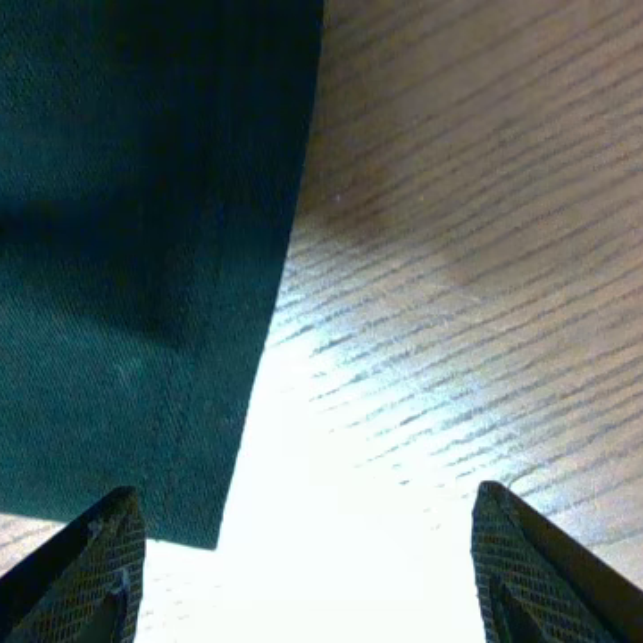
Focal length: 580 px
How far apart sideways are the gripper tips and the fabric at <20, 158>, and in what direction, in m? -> 0.060m left
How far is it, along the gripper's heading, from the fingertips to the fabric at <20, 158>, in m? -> 0.052m
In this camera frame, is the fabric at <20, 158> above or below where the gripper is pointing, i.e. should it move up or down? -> Up
